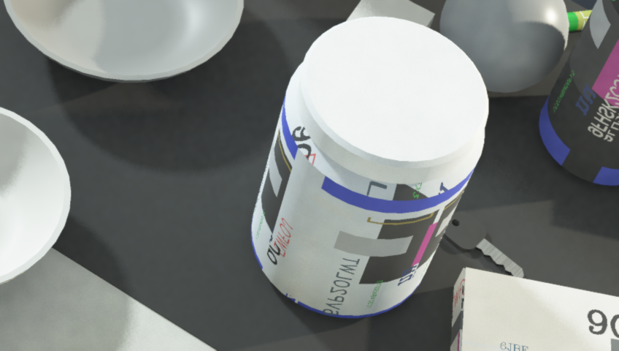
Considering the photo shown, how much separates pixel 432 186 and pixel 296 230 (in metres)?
0.069

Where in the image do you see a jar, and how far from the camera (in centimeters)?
(367, 165), 56.9 centimeters

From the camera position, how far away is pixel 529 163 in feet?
2.418

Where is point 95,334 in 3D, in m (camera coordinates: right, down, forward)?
(-0.095, 0.071, 0.635)

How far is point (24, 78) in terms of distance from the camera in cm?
70.9

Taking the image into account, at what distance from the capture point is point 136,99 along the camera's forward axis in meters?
0.715

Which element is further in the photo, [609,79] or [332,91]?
[609,79]

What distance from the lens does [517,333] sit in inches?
25.76

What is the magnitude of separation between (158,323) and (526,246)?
0.189 m

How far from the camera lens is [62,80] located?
2.340 feet

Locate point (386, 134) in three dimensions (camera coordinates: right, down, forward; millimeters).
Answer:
(31, -16, 572)

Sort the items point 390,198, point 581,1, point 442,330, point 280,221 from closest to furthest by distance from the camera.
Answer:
point 390,198 → point 280,221 → point 442,330 → point 581,1

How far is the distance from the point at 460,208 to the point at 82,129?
0.191 m

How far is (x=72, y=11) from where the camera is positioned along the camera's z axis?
0.735 metres

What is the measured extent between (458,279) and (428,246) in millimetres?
56

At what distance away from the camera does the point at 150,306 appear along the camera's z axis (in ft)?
2.125

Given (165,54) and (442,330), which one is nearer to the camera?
(442,330)

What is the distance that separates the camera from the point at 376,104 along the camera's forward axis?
1.904 ft
